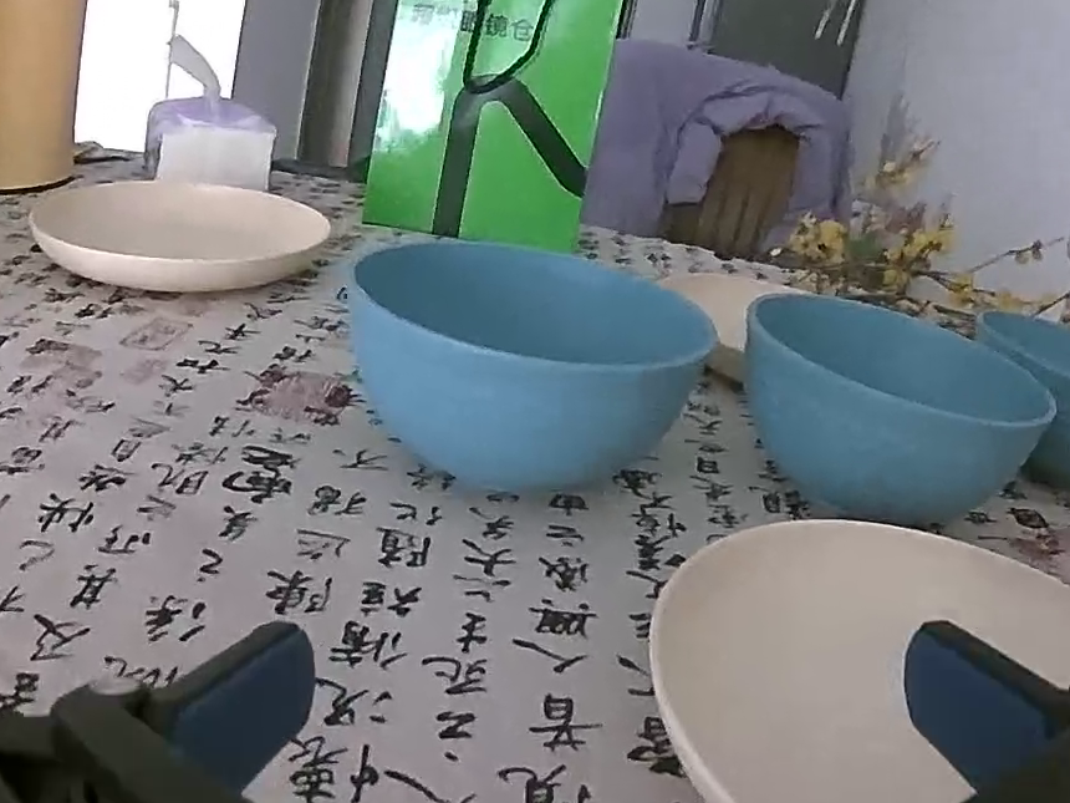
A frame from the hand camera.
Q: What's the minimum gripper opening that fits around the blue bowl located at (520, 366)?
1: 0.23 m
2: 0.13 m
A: 2: 0.13 m
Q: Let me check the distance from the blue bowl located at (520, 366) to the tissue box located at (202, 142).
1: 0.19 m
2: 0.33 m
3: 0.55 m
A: 3: 0.55 m
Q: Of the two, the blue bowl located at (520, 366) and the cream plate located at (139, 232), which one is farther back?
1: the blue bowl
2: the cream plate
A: 2: the cream plate
